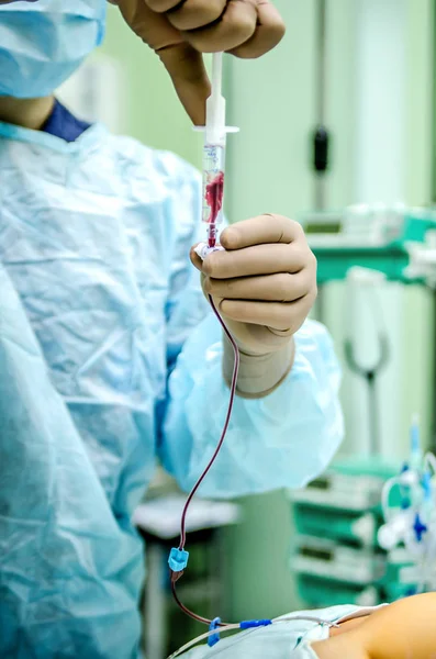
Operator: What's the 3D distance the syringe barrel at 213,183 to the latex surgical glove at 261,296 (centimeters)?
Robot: Just about 8.9 cm.
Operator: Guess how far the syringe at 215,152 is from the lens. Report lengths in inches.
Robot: 31.6 in from the camera.
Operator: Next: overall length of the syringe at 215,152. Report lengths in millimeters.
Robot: Looks like 140 mm.
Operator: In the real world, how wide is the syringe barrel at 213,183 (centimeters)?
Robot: Somewhere near 1.4 cm.
